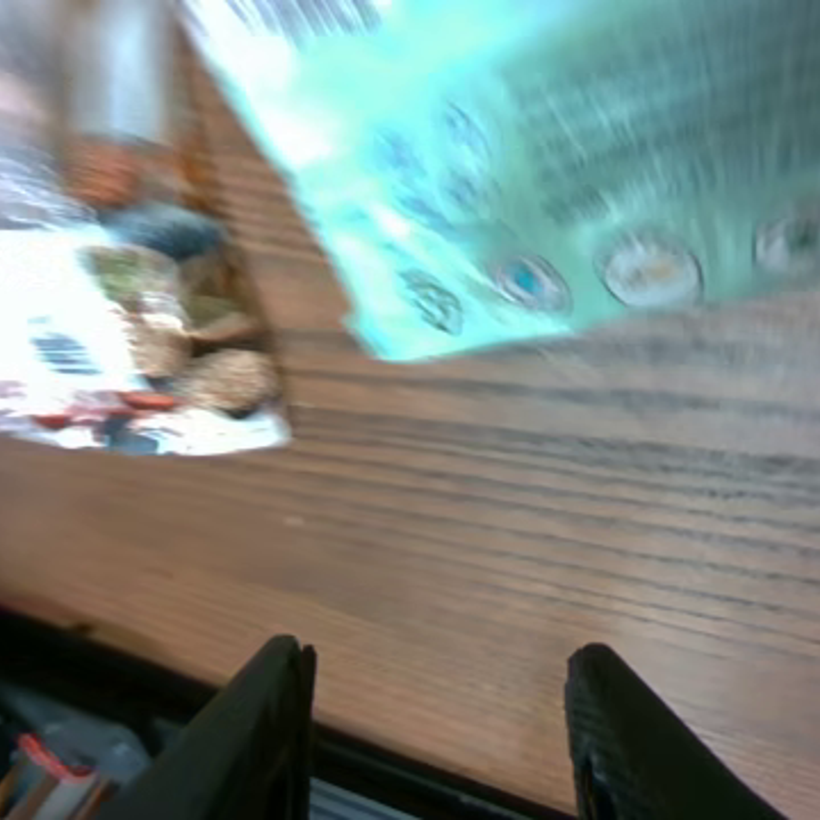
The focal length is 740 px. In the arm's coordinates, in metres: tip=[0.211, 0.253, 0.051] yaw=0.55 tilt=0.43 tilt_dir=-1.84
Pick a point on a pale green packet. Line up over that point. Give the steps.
Pale green packet: pixel (568, 162)
Spot straight below the gripper: (565, 385)
Error right in the picture ≈ 0.001 m
Error up in the picture ≈ 0.053 m
Picture right, in the arm's axes = (cos(yaw), sin(yaw)) = (cos(0.55), sin(0.55)) = (0.853, 0.523)
Picture up, in the arm's axes = (-sin(yaw), cos(yaw)) = (-0.523, 0.853)
Move = error right · picture right + error up · picture up = 0.001 · (0.853, 0.523) + 0.053 · (-0.523, 0.853) = (-0.027, 0.046) m
Target = tip + move = (0.211, 0.253) + (-0.027, 0.046) = (0.184, 0.299) m
Distance to move = √((-0.027)² + 0.046²) = 0.053 m
Lined up before the move (within 0.02 m)? 0.053 ≥ 0.02, so no
